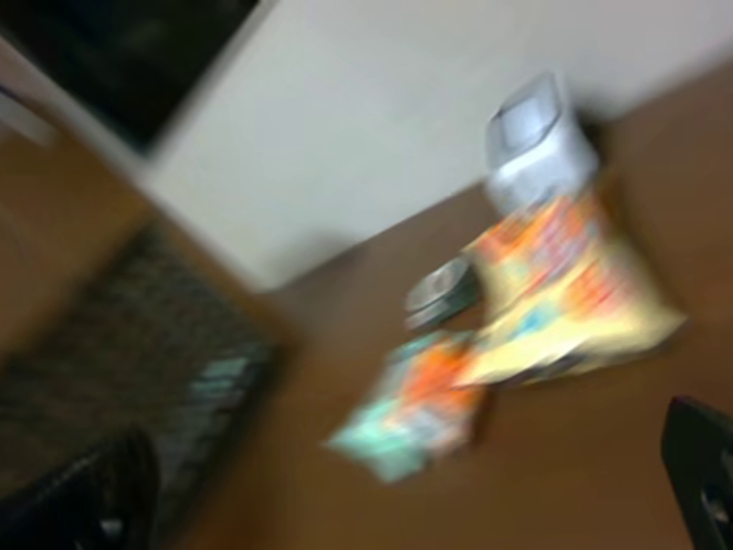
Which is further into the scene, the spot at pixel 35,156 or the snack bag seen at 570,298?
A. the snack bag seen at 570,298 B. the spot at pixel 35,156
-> B. the spot at pixel 35,156
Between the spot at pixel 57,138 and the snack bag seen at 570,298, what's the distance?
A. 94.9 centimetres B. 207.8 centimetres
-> A. 94.9 centimetres
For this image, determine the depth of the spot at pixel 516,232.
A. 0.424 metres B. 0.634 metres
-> A. 0.424 metres
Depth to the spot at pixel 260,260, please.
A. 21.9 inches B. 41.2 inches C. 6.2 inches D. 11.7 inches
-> B. 41.2 inches
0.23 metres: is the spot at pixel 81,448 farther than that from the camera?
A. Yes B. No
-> A. Yes
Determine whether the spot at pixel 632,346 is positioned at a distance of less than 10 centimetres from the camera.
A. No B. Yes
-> A. No
